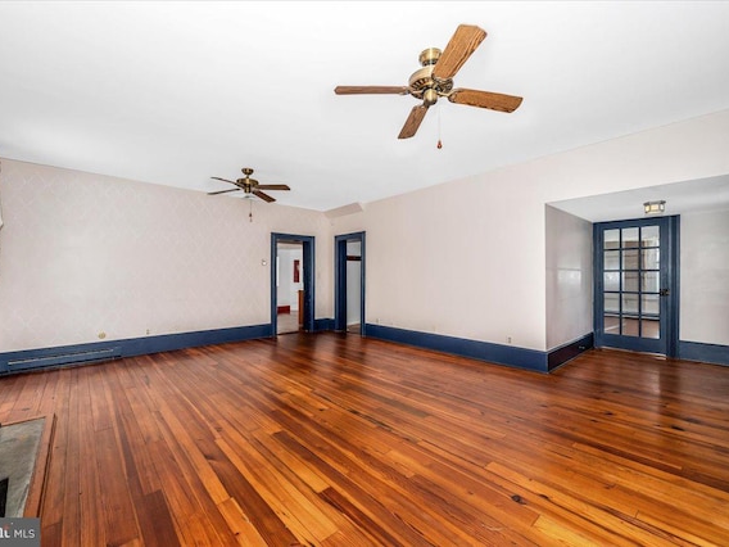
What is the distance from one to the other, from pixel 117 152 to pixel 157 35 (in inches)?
105

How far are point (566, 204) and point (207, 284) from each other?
591 centimetres

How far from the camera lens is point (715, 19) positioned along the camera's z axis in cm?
198

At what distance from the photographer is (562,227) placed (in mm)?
4750

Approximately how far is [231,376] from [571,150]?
5075 millimetres

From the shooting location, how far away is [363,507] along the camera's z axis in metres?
1.79

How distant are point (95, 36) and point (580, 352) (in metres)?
6.81

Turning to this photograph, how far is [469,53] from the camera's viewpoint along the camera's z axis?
1.81 metres

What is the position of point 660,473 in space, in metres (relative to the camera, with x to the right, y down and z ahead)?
(1.92, 1.30, 2.12)

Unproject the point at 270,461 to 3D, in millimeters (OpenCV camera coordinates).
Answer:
(-653, 1296, 2228)

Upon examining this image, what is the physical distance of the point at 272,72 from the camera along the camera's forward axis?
8.03 feet

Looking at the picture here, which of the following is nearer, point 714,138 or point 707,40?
point 707,40

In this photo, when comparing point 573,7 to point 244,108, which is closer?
point 573,7

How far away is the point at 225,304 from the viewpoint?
615 cm

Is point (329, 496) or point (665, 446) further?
point (665, 446)

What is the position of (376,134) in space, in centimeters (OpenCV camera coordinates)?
(13, -151, 352)

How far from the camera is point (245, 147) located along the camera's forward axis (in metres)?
3.86

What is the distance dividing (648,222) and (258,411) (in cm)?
644

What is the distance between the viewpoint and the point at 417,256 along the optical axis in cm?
586

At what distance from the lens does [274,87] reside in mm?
2646

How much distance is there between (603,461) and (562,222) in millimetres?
3440

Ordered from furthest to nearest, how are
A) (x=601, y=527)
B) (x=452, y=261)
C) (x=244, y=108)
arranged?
(x=452, y=261) → (x=244, y=108) → (x=601, y=527)

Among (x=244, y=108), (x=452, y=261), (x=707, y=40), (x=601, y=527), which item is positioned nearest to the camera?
(x=601, y=527)
